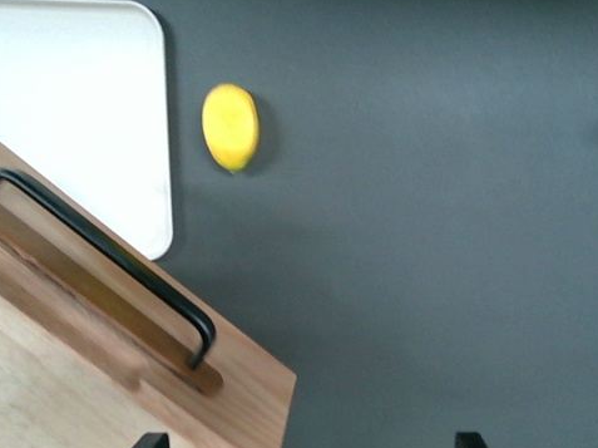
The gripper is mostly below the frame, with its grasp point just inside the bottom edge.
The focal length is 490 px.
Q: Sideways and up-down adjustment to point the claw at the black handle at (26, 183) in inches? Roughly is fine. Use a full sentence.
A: Getting the TCP in line with the black handle at (26, 183) takes 5in to the left and 3in up.
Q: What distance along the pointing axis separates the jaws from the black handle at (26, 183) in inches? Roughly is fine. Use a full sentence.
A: For the fingertips to be even with the black handle at (26, 183), the arm must advance 3in.
